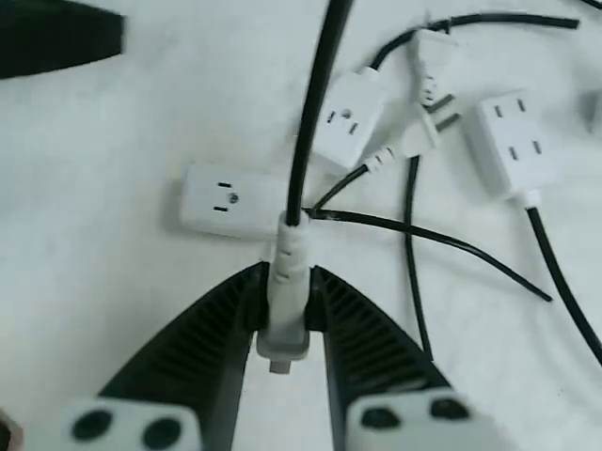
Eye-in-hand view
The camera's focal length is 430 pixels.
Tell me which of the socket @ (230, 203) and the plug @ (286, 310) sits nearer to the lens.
The plug is in front.

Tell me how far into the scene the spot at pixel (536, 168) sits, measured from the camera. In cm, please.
20.4 cm.

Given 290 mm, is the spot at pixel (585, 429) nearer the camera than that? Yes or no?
Yes

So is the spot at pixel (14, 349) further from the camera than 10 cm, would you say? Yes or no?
Yes

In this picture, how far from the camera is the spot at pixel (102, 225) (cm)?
Roughly 22.6 cm from the viewpoint.

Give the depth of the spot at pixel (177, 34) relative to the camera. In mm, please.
Looks like 255 mm.

